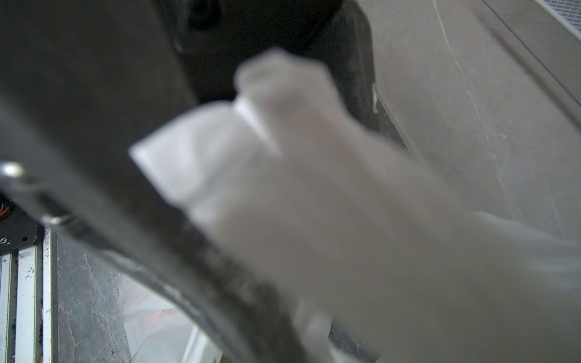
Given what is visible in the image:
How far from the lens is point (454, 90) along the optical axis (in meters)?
0.397

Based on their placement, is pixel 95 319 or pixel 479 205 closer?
pixel 95 319

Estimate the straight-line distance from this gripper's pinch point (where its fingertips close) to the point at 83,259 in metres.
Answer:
0.373

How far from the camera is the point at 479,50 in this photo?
13.75 inches

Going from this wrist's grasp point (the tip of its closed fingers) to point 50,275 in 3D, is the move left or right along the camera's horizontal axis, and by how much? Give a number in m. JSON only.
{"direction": "left", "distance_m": 0.333}

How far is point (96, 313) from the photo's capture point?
289mm

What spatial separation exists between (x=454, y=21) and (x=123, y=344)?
2.390 ft

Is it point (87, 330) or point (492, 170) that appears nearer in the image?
point (87, 330)

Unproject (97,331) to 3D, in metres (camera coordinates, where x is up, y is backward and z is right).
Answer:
(-0.194, -0.283, -0.254)

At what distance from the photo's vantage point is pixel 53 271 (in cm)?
29.6

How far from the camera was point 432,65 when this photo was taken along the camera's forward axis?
0.420m

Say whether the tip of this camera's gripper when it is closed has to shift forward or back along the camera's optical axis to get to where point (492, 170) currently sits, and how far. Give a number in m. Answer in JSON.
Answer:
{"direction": "forward", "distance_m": 0.280}

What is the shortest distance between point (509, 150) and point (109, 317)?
679 mm

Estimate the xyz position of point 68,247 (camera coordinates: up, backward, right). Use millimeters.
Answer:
(-94, -311, -323)

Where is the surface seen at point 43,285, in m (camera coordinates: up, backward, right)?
(-0.138, -0.288, -0.336)

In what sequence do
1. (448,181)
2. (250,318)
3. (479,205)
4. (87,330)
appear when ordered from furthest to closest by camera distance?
(448,181) > (479,205) > (87,330) > (250,318)

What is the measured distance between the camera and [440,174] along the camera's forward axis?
0.463 m

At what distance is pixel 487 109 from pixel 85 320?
0.711 metres

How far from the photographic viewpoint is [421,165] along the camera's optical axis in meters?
0.496

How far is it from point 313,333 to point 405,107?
573mm

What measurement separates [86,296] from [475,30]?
28.91 inches

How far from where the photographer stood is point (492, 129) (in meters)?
0.360

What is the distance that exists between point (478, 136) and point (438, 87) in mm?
120

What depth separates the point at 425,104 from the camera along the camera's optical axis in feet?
1.484

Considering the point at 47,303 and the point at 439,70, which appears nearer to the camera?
the point at 47,303

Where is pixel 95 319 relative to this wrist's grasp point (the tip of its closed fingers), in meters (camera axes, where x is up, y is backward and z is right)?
(-0.131, -0.191, -0.261)

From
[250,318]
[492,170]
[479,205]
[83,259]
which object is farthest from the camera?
[479,205]
